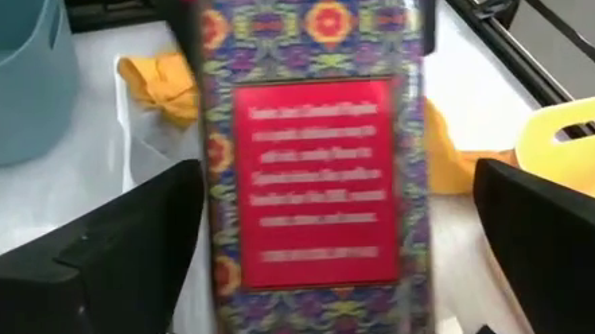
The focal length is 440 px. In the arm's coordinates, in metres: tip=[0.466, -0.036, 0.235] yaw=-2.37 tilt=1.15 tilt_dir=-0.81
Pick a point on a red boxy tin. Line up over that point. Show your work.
Red boxy tin: at (308, 12)
Spot straight below the gripper: (342, 177)
Error right in the picture ≈ -0.011 m
Error up in the picture ≈ 0.003 m
Picture right, in the arm's axes = (cos(yaw), sin(yaw)) = (cos(-2.37), sin(-2.37)) = (-0.717, -0.697)
Picture up, in the arm's axes = (-sin(yaw), cos(yaw)) = (0.697, -0.717)
Move = error right × picture right + error up × picture up = -0.011 × (-0.717, -0.697) + 0.003 × (0.697, -0.717) = (0.010, 0.006) m
Target = tip + move = (0.466, -0.036) + (0.010, 0.006) = (0.476, -0.030) m
Length of the move = √(0.010² + 0.006²) = 0.012 m
Lined up before moving (within 0.02 m)? 0.012 < 0.02, so yes
